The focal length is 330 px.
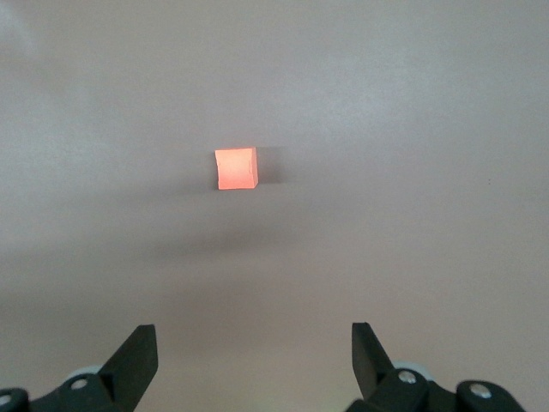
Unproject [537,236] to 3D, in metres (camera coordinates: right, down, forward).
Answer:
(0.458, 0.051, 0.578)

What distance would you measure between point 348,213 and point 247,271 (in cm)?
21.9

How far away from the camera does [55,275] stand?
66.4cm

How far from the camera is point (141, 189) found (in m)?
0.61

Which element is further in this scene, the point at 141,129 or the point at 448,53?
the point at 141,129

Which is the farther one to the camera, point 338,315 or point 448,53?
point 338,315

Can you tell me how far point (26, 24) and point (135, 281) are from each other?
19.39 inches

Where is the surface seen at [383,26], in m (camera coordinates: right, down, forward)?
(0.172, -0.290, 0.527)

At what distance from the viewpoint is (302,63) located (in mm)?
548

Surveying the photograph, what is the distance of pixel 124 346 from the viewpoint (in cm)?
12.8

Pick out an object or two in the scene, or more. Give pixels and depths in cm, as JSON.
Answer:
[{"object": "orange block", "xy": [236, 169], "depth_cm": 53.4}]

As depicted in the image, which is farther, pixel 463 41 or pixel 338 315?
pixel 338 315

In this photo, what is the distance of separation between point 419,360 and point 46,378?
785 mm

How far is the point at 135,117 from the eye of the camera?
58.8 centimetres

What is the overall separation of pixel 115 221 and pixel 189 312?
0.23m

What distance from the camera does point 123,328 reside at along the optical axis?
26.62 inches

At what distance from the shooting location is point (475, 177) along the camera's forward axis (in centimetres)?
56.5

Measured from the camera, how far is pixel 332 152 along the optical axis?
0.58 m
